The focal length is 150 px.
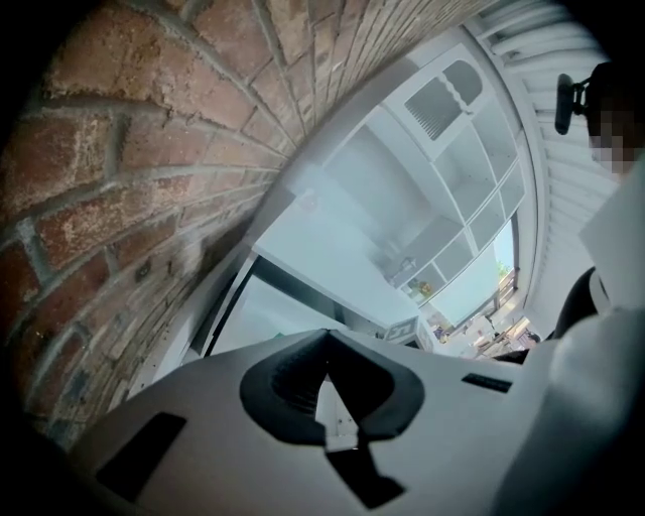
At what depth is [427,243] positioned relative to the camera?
77.7cm

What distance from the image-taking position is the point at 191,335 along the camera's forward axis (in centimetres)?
48.8

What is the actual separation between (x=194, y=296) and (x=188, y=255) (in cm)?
26.0

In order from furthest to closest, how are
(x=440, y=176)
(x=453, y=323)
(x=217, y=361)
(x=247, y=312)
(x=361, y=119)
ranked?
(x=453, y=323)
(x=440, y=176)
(x=361, y=119)
(x=247, y=312)
(x=217, y=361)

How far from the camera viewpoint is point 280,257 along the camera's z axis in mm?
279

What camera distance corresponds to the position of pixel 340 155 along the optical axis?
2.324 feet

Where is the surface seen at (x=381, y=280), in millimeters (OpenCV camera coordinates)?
(278, 112, 709)

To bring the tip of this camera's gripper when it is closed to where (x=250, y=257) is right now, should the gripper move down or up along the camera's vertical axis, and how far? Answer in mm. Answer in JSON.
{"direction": "up", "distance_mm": 54}

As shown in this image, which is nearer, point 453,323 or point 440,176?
point 440,176

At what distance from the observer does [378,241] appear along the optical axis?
38.80 inches

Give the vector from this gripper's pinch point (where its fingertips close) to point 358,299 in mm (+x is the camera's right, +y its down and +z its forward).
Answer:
(79, 54, 265)

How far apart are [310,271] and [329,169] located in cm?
66.2

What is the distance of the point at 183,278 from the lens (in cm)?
31.8

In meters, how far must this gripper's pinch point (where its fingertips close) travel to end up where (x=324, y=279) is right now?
0.22

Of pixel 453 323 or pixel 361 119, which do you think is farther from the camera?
pixel 453 323

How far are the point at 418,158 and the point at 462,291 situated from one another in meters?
2.28

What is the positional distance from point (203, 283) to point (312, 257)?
0.47 meters

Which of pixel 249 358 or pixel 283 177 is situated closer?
pixel 249 358

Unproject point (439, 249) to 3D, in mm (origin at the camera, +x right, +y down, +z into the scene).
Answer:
(614, -44, 695)

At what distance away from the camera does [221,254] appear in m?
0.58

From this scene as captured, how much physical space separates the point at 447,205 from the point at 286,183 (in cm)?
85.9

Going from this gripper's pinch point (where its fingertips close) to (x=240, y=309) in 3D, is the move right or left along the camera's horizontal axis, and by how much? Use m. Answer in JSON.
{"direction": "left", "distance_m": 0.176}

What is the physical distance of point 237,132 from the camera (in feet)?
0.57

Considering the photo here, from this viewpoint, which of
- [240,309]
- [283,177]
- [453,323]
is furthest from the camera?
[453,323]

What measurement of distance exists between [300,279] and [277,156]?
1.362 ft

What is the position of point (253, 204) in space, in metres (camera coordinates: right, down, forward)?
(-0.299, -0.227, 0.591)

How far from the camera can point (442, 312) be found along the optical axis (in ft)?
6.59
